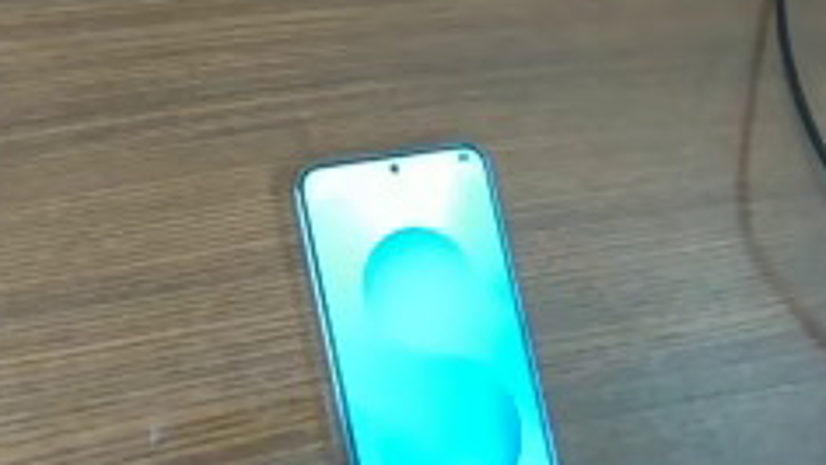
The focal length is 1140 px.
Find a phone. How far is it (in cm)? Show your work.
Pixel: (435, 382)
Opposite edges: (334, 392), (529, 349)
Apparent size = √((529 − 334)² + (392 − 349)²) = 200 px
True size ≈ 7.0 cm
Distance from the camera = focal length × true size ÷ apparent size = 1140 × 7.0 ÷ 200 = 39.9 cm
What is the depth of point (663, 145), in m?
0.433
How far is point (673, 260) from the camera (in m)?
0.424
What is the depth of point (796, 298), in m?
0.438
